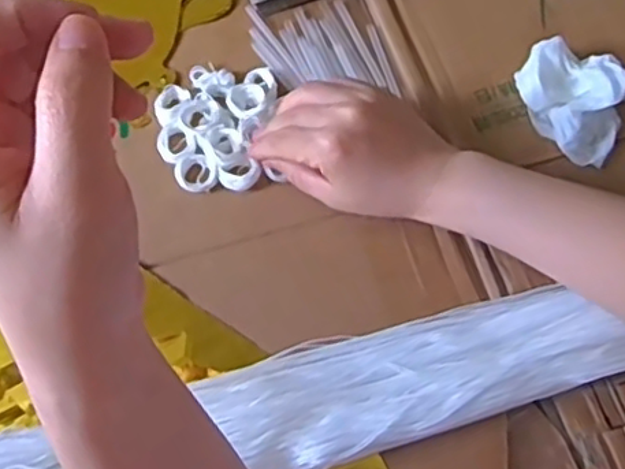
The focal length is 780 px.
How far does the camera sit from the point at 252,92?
1.686ft

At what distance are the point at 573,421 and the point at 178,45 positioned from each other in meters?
0.360

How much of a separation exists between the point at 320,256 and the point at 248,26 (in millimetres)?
183

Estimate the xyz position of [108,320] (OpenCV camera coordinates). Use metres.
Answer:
(-0.061, 0.026, 0.233)

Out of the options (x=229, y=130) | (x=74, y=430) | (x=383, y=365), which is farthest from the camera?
(x=229, y=130)

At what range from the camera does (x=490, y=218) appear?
44.0 centimetres

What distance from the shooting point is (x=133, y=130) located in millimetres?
524

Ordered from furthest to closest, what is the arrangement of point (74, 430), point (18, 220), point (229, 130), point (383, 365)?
point (229, 130) > point (383, 365) > point (74, 430) > point (18, 220)

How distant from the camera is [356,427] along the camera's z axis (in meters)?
0.420

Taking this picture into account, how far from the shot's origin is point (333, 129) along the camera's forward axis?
1.432ft

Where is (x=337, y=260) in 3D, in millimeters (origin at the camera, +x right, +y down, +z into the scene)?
(15, 16, 477)

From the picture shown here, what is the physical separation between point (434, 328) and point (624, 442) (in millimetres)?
123

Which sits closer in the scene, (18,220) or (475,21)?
(18,220)

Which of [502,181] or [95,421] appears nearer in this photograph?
[95,421]

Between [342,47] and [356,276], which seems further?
[342,47]

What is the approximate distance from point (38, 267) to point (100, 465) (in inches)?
2.94

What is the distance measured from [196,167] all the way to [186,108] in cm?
4.2

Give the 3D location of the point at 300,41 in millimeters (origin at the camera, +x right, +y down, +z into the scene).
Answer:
(-9, -135, 544)

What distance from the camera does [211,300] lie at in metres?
0.465

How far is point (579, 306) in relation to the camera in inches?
17.49

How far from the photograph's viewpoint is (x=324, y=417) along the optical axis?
0.422 metres

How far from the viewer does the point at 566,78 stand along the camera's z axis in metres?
0.502

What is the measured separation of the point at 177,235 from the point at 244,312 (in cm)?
6.7
